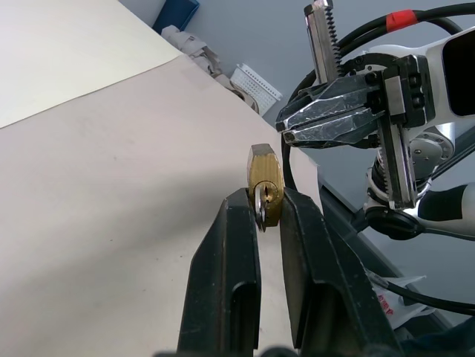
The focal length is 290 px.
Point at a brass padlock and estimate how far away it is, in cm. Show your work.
Pixel: (265, 181)
Opposite edges: (248, 188), (283, 185)
Size in the image = sqrt((283 - 248)^2 + (188 - 185)^2) = 35 px
Physical size: about 1.1 cm
Distance = focal length * physical size / size in the image = 290 * 1.1 / 35 = 9.1 cm
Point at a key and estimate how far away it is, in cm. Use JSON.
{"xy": [259, 207], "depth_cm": 9.1}
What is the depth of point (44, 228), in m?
0.200
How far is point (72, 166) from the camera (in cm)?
25.1
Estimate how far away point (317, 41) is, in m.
0.157
